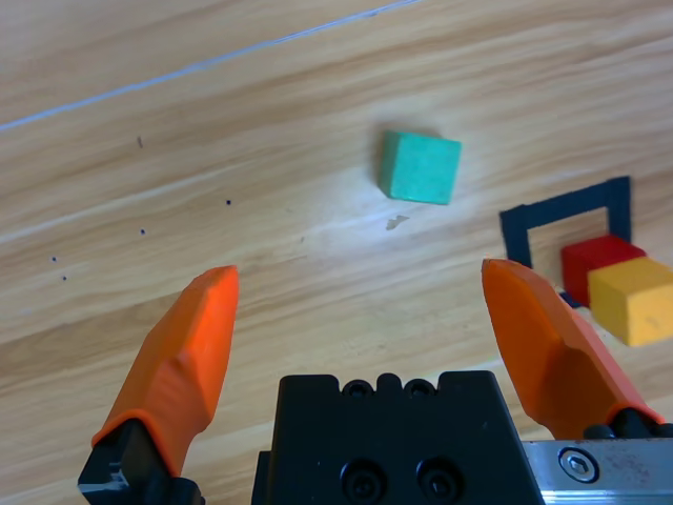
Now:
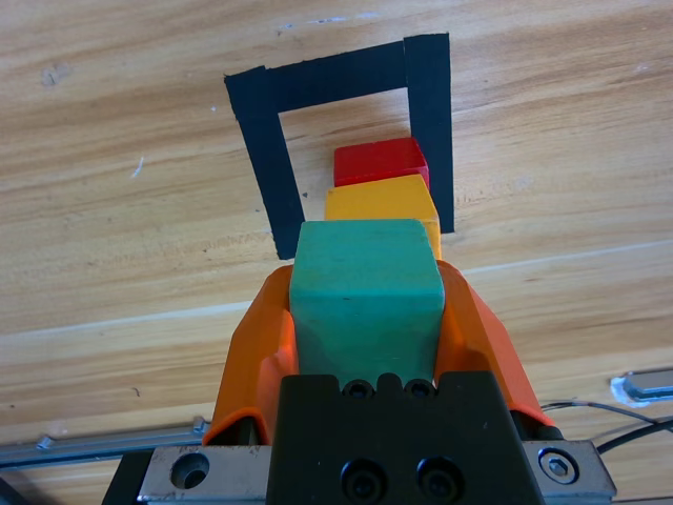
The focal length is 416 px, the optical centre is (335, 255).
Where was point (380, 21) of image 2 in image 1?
[592, 173]
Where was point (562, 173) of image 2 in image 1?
out of view
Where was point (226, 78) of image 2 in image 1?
[500, 213]
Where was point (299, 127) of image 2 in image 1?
[539, 237]
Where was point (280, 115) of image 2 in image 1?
[528, 230]
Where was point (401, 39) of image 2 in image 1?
[604, 181]
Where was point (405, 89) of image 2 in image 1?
[604, 208]
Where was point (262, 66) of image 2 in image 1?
[523, 204]
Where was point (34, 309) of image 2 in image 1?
hidden
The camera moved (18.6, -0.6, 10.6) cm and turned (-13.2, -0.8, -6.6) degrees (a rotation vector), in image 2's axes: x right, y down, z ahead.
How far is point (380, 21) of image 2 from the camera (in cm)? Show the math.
In image 1: (592, 173)
Lens distortion: small
With the camera's turn undone = (592, 173) rotated by (13.2, 0.8, 6.6) degrees = (632, 100)
Parallax in x = 632 - 380 = 252 px
Pixels from centre = 632 - 335 = 297 px
Depth = (focal length * move right - pixels from centre * move ahead) / parallax = (416 * 18.6 - 297 * 10.6) / 252 = (7737.6 - 3148.2) / 252 = 4589.4 / 252 = 18.2 cm
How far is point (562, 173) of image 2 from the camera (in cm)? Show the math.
In image 1: out of view, so can't triangulate
Estimated depth: about 21.5 cm
